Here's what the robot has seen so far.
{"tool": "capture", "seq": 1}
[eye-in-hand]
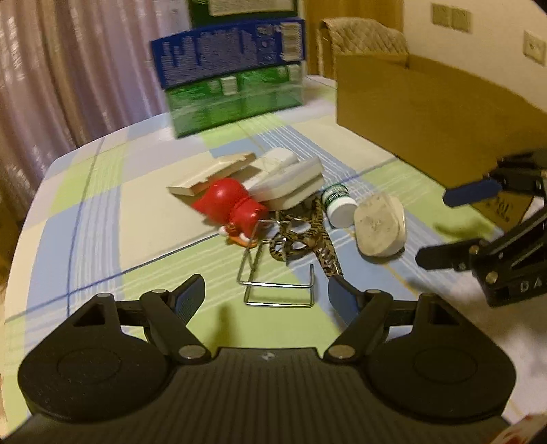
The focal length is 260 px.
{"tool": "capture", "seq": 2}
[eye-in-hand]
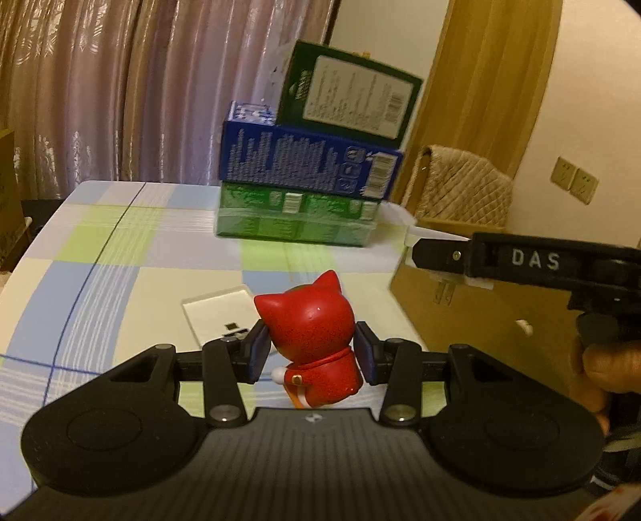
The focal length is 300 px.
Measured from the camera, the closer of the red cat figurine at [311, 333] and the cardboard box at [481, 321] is the red cat figurine.
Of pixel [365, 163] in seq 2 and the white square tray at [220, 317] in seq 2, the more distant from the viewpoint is pixel [365, 163] in seq 2.
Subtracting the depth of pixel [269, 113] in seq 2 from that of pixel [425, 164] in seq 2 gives 0.23 metres.
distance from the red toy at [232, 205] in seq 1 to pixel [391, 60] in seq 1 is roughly 0.41 metres
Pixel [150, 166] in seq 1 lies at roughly 0.36 metres from the camera.
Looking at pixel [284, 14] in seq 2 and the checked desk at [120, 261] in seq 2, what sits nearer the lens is the checked desk at [120, 261] in seq 2.
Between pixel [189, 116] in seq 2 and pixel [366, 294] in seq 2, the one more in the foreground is pixel [366, 294] in seq 2.
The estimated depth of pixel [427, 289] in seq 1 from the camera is 0.18 metres.
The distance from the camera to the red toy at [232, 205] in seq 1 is 0.23 metres.
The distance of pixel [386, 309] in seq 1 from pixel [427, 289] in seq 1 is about 0.13 metres.
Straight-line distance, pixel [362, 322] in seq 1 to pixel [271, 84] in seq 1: 0.45 metres.
